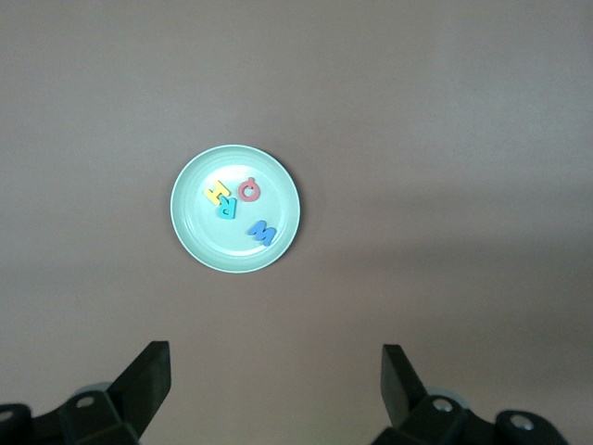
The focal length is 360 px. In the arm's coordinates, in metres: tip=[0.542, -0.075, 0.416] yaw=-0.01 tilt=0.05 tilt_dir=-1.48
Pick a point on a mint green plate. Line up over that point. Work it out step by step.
Mint green plate: pixel (225, 235)
Where the gripper would land: (291, 229)
Error right in the picture: about -0.108 m
Error up in the picture: about -0.011 m
Picture right, in the arm's axes = (cos(yaw), sin(yaw)) = (cos(-0.01), sin(-0.01)) = (1.000, -0.010)
Picture up, in the arm's axes = (-sin(yaw), cos(yaw)) = (0.010, 1.000)
Move = error right * picture right + error up * picture up = -0.108 * (1.000, -0.010) + (-0.011) * (0.010, 1.000) = (-0.108, -0.010) m
Goal = tip + move = (0.542, -0.075) + (-0.108, -0.010) = (0.434, -0.085) m
Length of the move = sqrt((-0.108)^2 + (-0.010)^2) = 0.108 m
Already lined up (within 0.02 m)? 0.108 >= 0.02, so no
